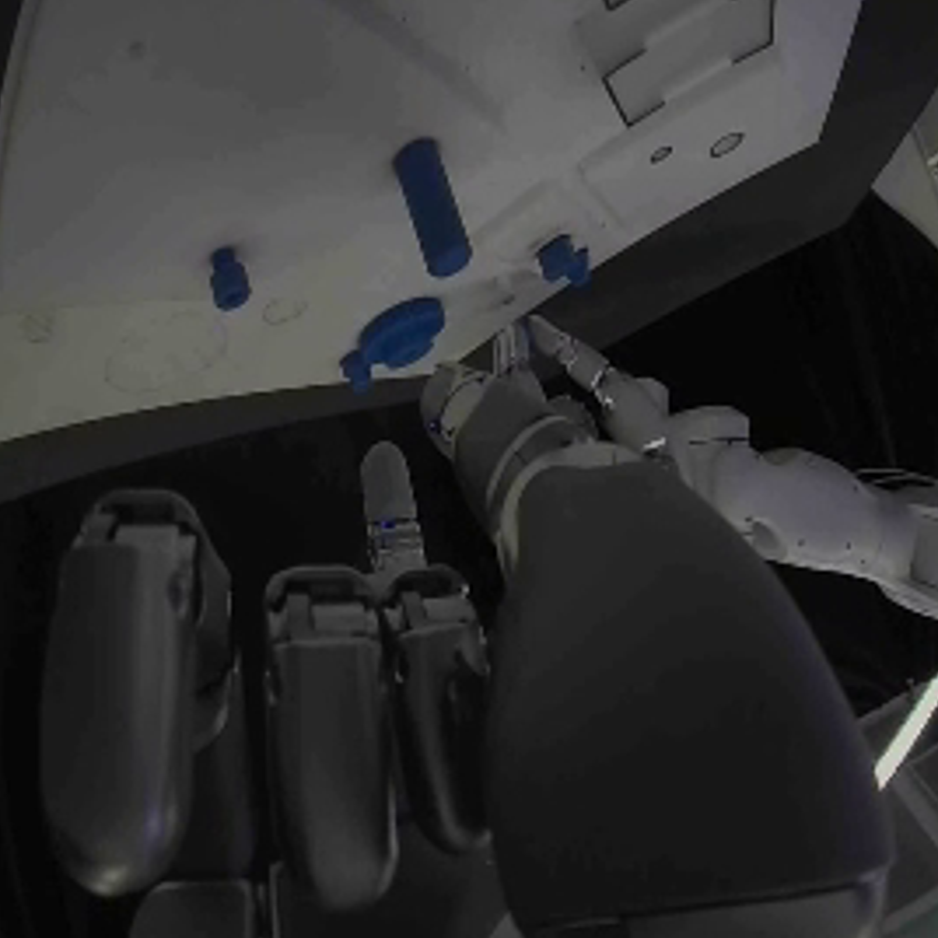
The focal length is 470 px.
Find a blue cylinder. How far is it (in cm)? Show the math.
Location: (442, 239)
Opposite edges: (412, 146), (454, 272)
Apparent size = sqrt((454 - 412)^2 + (272 - 146)^2) = 133 px
Real size: about 4.0 cm
Distance = focal length * real size / apparent size = 470 * 4.0 / 133 = 14.1 cm
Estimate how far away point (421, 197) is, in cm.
13.9
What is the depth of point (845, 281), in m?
1.057
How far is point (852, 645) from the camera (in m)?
1.130
